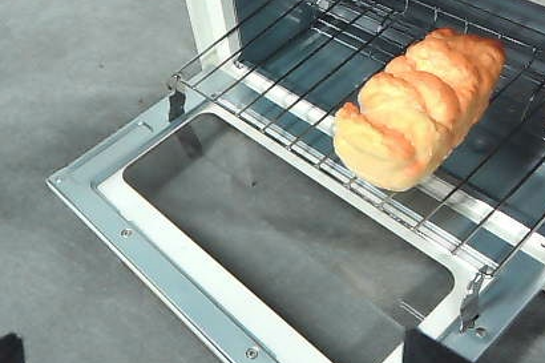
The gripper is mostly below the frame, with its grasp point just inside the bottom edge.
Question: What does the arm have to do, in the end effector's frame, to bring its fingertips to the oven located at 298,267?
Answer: Right: 5.8 cm, down: 11.4 cm, forward: 26.0 cm.

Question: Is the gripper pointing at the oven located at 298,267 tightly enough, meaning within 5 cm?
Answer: Nope.

